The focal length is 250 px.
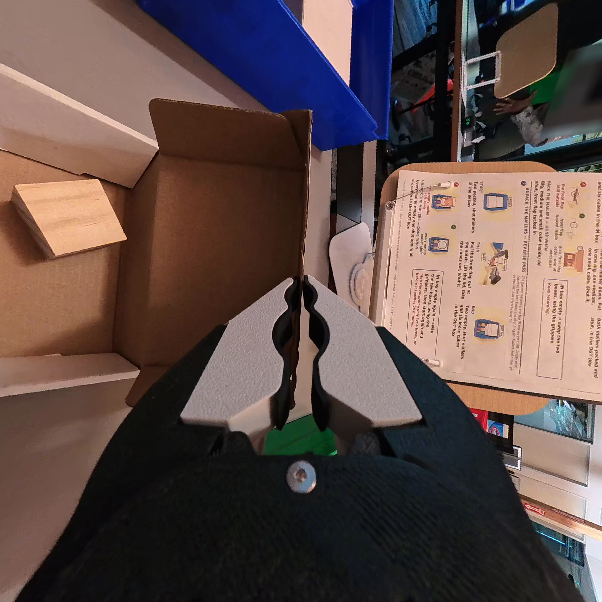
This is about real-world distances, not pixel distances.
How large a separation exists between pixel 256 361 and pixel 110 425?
0.662 ft

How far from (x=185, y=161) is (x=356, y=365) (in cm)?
16.9

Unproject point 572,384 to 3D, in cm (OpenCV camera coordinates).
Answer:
(34.1, 10.4, 31.6)

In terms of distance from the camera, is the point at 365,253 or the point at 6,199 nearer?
the point at 6,199

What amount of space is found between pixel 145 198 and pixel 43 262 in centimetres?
7.9

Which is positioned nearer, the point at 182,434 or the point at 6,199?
the point at 182,434

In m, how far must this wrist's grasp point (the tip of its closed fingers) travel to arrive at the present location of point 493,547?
0.128

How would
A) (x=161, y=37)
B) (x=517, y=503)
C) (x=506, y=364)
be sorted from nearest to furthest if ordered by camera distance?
(x=517, y=503) < (x=161, y=37) < (x=506, y=364)

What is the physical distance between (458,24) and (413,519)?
2157mm

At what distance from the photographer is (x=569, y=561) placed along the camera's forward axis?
466.9 cm

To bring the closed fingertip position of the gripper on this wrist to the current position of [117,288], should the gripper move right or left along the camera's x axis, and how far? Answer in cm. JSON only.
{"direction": "left", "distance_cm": 14.4}

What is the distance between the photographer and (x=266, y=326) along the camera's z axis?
0.094 m

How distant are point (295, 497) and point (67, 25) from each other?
303mm

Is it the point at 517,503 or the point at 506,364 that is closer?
the point at 517,503

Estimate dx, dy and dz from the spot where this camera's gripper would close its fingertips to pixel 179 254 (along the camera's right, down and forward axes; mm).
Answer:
(-83, -17, 19)

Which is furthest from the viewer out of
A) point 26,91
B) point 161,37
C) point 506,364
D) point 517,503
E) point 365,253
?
point 365,253

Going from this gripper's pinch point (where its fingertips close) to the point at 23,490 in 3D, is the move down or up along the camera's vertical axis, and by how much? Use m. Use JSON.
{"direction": "down", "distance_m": 0.139}

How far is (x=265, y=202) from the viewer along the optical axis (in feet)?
0.550

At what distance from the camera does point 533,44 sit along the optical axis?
48.80 inches

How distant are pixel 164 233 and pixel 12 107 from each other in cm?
8.8

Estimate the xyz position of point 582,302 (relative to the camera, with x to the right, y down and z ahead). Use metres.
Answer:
(0.358, 0.002, 0.322)

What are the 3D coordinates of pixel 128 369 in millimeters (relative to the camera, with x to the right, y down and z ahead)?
(-113, 45, 166)

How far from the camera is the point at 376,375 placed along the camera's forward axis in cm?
7.5

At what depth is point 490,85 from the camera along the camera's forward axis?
1411mm

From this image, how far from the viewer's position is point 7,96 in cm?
12.6

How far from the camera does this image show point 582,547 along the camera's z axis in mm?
4712

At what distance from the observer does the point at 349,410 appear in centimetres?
6.6
